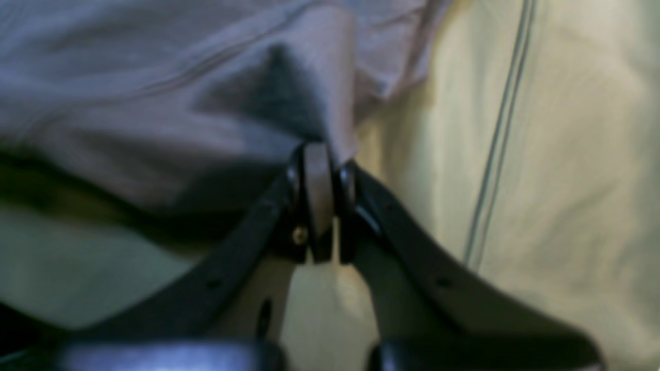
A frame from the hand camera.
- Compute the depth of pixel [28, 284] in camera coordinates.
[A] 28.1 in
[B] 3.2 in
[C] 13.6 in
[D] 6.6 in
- D
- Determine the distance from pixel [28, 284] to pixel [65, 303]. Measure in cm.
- 2.6 cm.
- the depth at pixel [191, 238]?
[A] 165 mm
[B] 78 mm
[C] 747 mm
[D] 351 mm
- A
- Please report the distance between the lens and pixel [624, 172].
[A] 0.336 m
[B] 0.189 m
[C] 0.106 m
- B
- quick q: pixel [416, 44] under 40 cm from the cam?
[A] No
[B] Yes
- B
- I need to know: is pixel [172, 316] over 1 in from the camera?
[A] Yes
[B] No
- A
